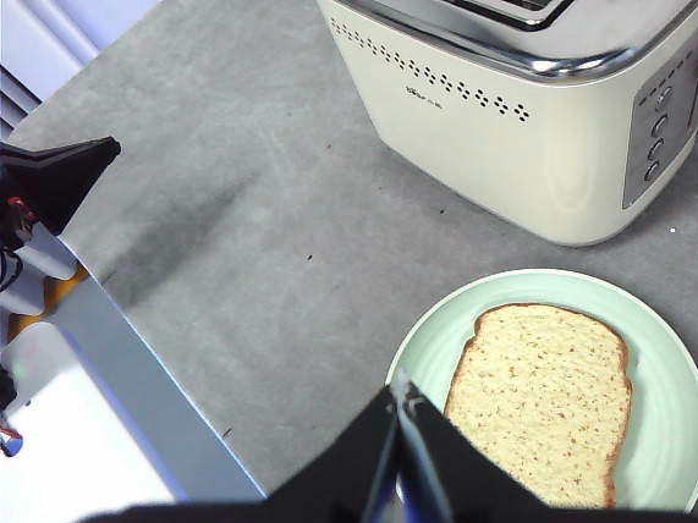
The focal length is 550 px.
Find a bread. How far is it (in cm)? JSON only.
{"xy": [539, 396], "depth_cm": 35.3}
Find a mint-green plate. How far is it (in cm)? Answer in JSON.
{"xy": [664, 458], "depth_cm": 33.4}
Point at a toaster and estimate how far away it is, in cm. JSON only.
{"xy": [553, 110], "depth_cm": 28.6}
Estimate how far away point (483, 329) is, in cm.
38.7
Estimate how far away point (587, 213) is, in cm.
36.1
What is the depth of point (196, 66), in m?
0.654
